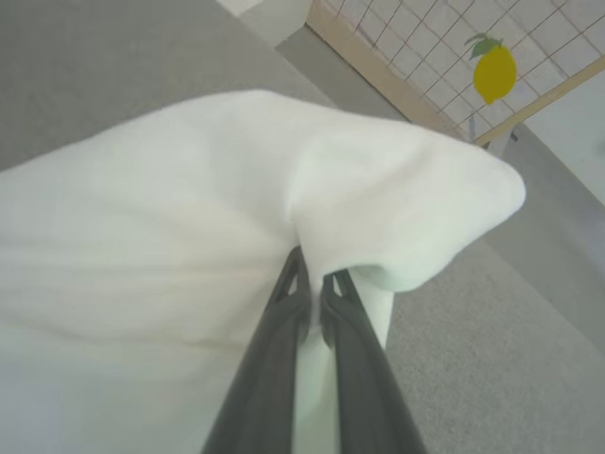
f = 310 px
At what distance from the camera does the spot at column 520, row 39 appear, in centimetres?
46.7 cm
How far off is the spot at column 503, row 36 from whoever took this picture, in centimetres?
47.7 cm
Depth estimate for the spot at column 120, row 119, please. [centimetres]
16.9 cm
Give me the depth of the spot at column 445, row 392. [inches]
7.4 in
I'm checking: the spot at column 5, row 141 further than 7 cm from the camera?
yep
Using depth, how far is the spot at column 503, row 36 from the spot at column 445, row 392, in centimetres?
54.4 cm
